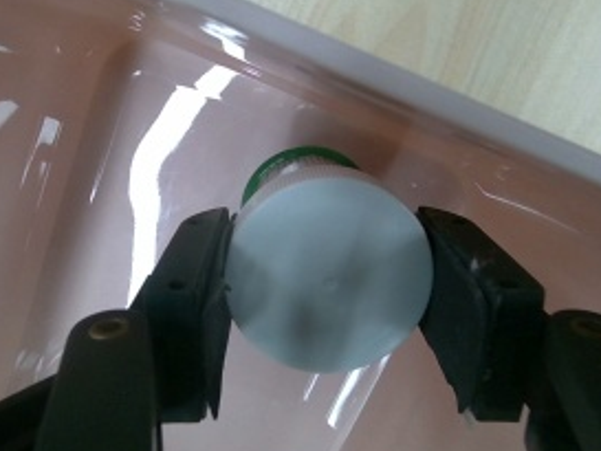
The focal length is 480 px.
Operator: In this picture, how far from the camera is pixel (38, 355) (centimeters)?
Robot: 19.7 cm
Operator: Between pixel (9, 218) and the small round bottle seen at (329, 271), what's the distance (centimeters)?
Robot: 14.9 cm
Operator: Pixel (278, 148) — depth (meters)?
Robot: 0.177 m
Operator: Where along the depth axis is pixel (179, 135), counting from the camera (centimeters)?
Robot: 17.5 cm
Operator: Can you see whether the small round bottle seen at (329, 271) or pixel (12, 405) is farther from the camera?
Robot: the small round bottle seen at (329, 271)
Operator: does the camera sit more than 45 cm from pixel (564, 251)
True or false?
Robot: false
